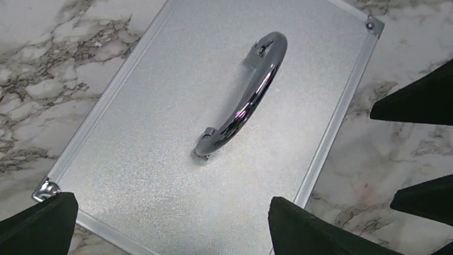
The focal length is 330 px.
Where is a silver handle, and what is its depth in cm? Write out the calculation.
Location: (270, 50)
Edge pixels: (212, 152), (279, 33)
Span in the image = sqrt((279 - 212)**2 + (152 - 33)**2) = 137 px
Physical span ~ 8.8 cm
Depth = focal length * physical span / span in the image = 330 * 8.8 / 137 = 21.2 cm
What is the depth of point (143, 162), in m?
0.21
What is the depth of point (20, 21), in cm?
39.4
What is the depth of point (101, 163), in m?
0.21
